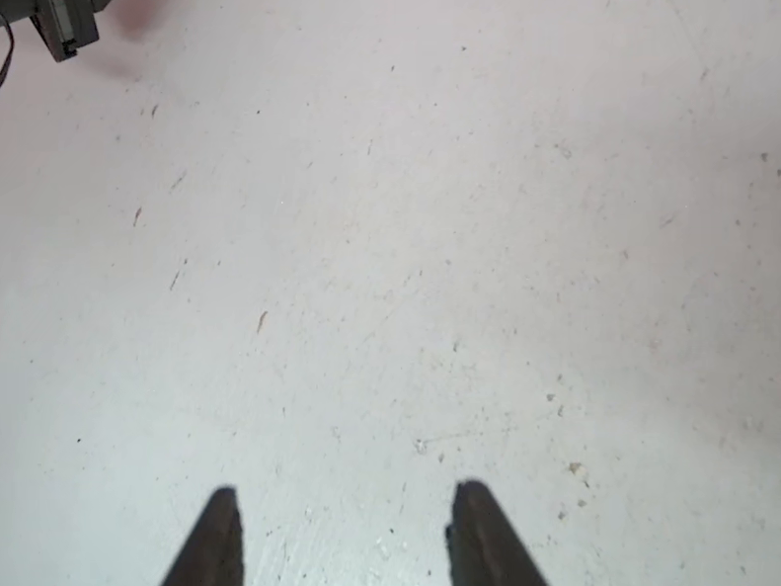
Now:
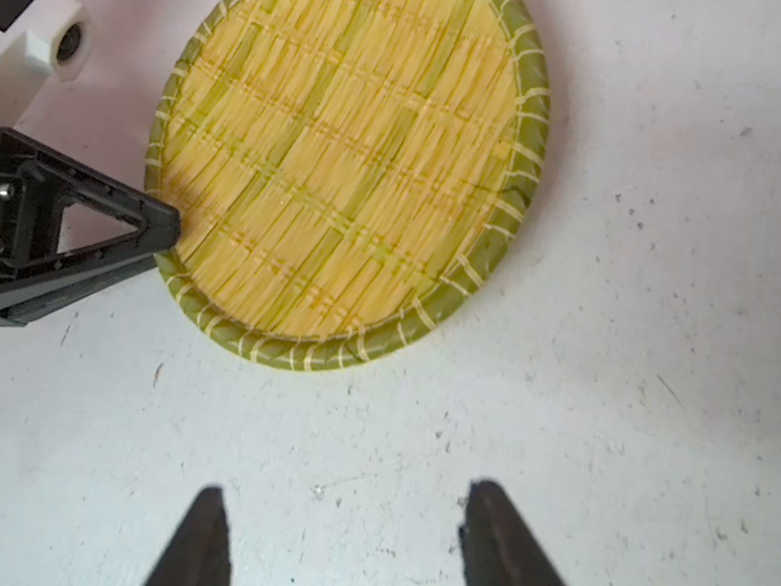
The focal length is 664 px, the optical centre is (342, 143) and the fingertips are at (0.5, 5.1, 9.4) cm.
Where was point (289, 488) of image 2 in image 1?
[391, 440]
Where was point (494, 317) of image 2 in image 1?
[616, 279]
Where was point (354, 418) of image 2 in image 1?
[460, 375]
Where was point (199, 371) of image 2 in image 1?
[303, 320]
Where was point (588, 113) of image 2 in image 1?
[732, 66]
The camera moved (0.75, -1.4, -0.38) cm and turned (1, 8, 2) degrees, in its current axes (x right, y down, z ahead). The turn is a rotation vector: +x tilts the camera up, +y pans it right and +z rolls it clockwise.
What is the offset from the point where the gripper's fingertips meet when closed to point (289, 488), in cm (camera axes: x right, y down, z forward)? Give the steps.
In image 1: (391, 440)
Lens distortion: small, but non-square pixels can throw off triangulation
Estimated depth ≈ 25.7 cm
Right of the camera ≈ -2.0 cm
Down from the camera ≈ 12.5 cm
From the fingertips = (right, down, depth) - fingertips = (-2.0, 12.5, 25.7) - (0.5, 5.1, 9.4) = (-2.5, 7.4, 16.3) cm
If I closed now, would that point be between the fingertips? no
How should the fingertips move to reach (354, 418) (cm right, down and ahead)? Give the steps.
In image 1: (460, 375)
Lens distortion: small, but non-square pixels can throw off triangulation
Estimated depth ≈ 25.4 cm
Right of the camera ≈ 0.5 cm
Down from the camera ≈ 9.8 cm
From the fingertips = (right, down, depth) - fingertips = (0.5, 9.8, 25.4) - (0.5, 5.1, 9.4) = (0.0, 4.7, 16.0) cm
If I closed now, would that point be between the fingertips? no
